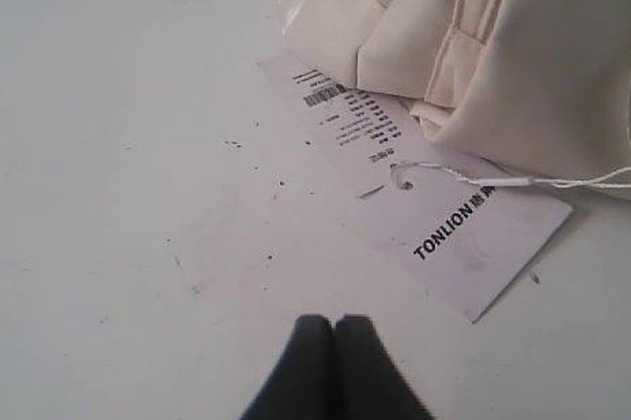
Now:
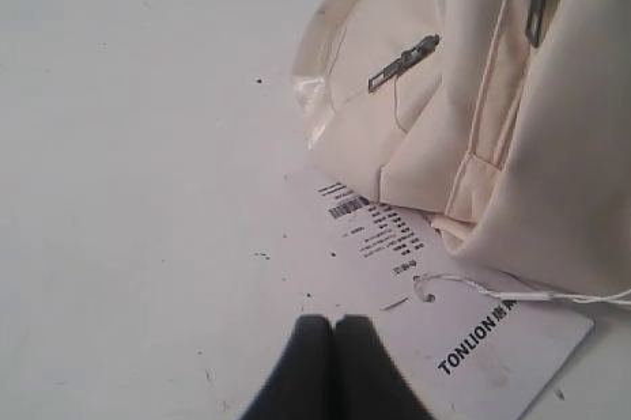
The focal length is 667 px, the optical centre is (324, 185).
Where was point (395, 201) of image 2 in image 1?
[372, 87]
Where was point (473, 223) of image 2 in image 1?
[454, 107]
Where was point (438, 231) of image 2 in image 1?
[417, 119]
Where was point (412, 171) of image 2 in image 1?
[391, 51]
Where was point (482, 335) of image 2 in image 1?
[458, 221]
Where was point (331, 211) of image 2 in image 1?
[305, 99]
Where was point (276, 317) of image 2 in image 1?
[248, 205]
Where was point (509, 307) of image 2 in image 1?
[487, 194]
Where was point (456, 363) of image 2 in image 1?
[431, 249]
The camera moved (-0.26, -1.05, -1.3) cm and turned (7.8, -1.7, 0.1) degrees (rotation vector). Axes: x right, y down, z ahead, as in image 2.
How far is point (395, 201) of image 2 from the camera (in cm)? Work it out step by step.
Match in image 1: (372, 87)
Lens distortion: small
Without the rotation = (372, 87) rotated by (-7.8, 1.7, -0.1) degrees = (391, 178)
Disparity in y = 178 - 201 = -23 px
Pixels from centre = 178 - 185 = -7 px
Depth = (focal length × move down - pixels from centre × move ahead) / disparity = (667 × (-1.05) - (-7) × (-1.3)) / (-23) = (-700.35 - 9.1) / (-23) = -709.45 / (-23) = 30.8 cm
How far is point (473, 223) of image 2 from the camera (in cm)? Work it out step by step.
Match in image 1: (454, 107)
Lens distortion: small
Without the rotation = (454, 107) rotated by (-7.8, 1.7, -0.1) degrees = (474, 198)
Disparity in y = 198 - 223 = -25 px
Pixels from centre = 198 - 185 = 13 px
Depth = (focal length × move down - pixels from centre × move ahead) / disparity = (667 × (-1.05) - 13 × (-1.3)) / (-25) = (-700.35 - (-16.9)) / (-25) = -683.45 / (-25) = 27.3 cm
